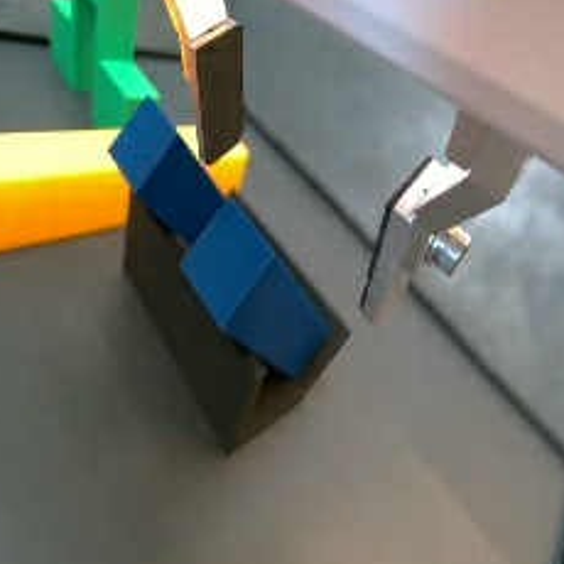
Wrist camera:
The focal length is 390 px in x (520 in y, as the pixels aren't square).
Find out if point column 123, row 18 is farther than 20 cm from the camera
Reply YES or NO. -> YES.
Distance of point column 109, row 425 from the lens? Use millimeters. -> 181 mm.
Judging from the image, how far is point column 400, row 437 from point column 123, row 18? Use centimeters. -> 32.1 cm.
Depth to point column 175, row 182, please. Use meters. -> 0.189 m.
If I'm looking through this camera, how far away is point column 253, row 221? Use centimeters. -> 27.0 cm.
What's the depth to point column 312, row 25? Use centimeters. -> 47.7 cm.
